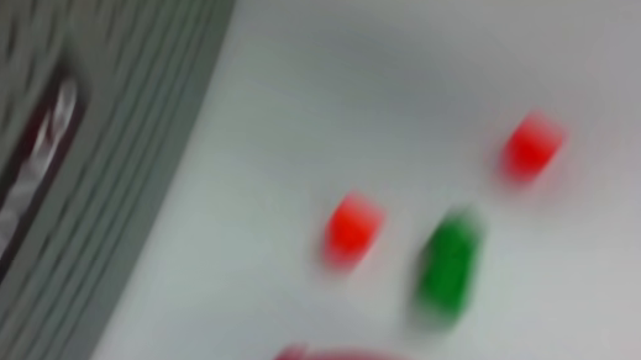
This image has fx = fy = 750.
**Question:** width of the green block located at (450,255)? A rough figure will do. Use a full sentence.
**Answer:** For the green block located at (450,255), the width is 18 millimeters.

